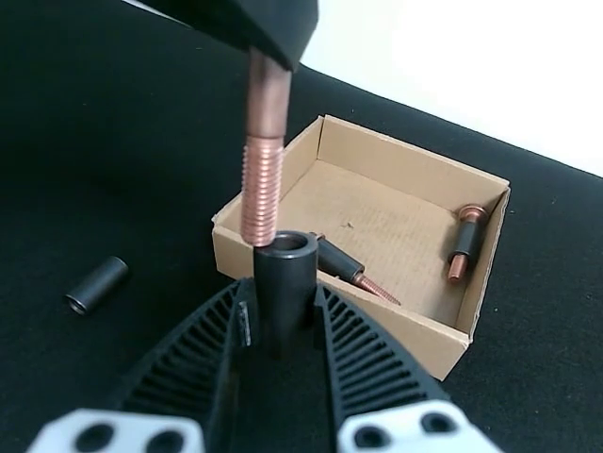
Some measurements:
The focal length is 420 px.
Query: How wide is the loose black sleeve at pixel (x=95, y=284) from the gripper's point of view in cm? Tell me briefly.
Result: 1.6 centimeters or so.
Query: Tell me the distance from the viewpoint to the loose black sleeve at pixel (x=95, y=284). Report lengths in cm. Answer in a sentence.
Result: I'd say 24.8 centimeters.
